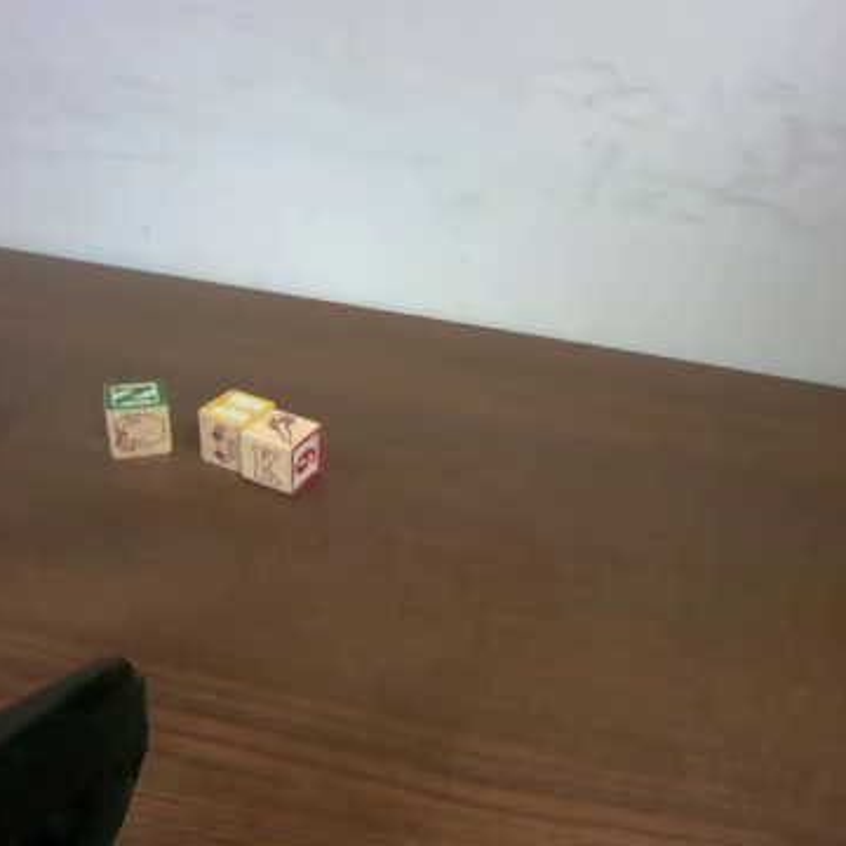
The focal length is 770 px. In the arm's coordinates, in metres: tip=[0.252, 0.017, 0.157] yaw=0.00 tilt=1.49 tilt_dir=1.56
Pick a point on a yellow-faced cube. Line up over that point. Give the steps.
Yellow-faced cube: pixel (238, 407)
Where the gripper would land: below the picture
Gap right in the picture ≈ -0.132 m
Gap up in the picture ≈ 0.295 m
Picture right, in the arm's axes = (cos(yaw), sin(yaw)) = (cos(0.00), sin(0.00)) = (1.000, 0.000)
Picture up, in the arm's axes = (-sin(yaw), cos(yaw)) = (0.000, 1.000)
Move = gap right * picture right + gap up * picture up = -0.132 * (1.000, 0.000) + 0.295 * (0.000, 1.000) = (-0.132, 0.295) m
Target = tip + move = (0.252, 0.017) + (-0.132, 0.295) = (0.120, 0.312) m
Length of the move = sqrt((-0.132)^2 + 0.295^2) = 0.323 m
Already lined up (within 0.02 m)? 0.323 >= 0.02, so no
